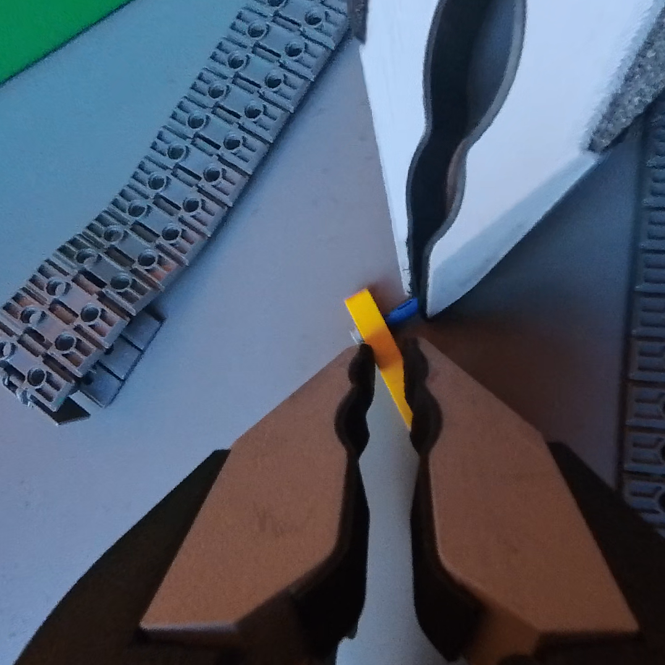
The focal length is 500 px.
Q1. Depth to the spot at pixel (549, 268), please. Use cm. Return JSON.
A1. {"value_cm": 14.4}

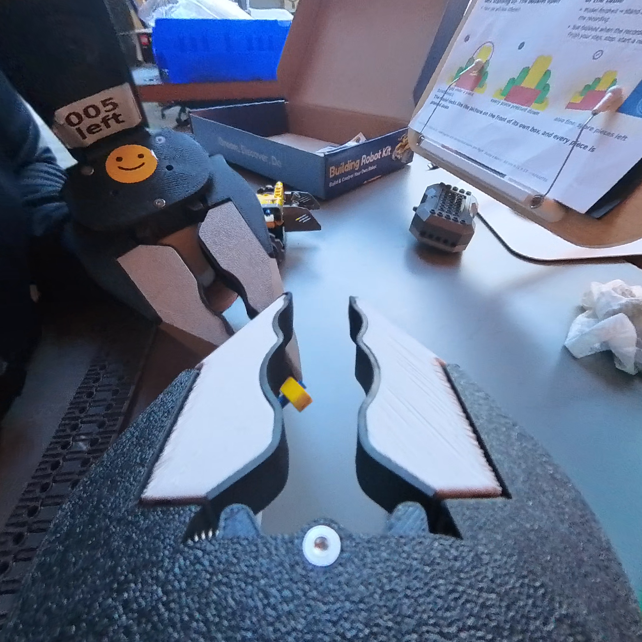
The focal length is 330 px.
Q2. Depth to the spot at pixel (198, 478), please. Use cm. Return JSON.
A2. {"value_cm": 6.4}

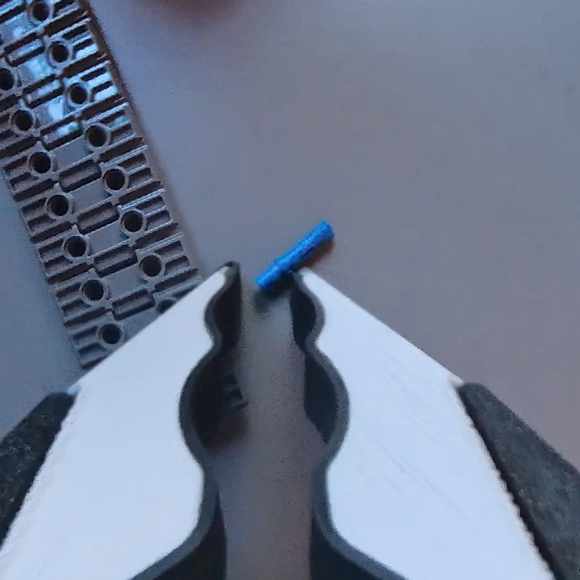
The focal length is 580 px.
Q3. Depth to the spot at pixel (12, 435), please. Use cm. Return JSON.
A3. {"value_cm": 8.3}

